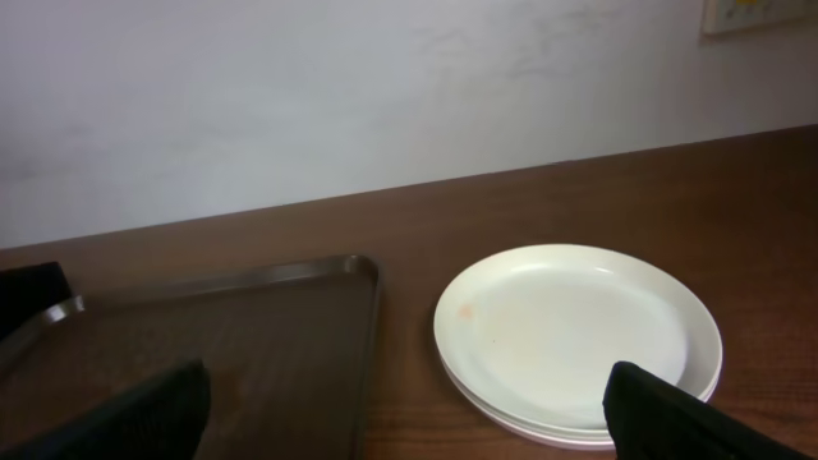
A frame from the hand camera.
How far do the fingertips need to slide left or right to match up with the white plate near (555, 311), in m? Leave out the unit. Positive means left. -0.118
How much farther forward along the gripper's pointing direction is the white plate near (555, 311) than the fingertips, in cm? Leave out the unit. 20.2
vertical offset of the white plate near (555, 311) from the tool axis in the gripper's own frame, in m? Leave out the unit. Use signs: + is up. -0.126
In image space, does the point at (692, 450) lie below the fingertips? yes
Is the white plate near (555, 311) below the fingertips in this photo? no
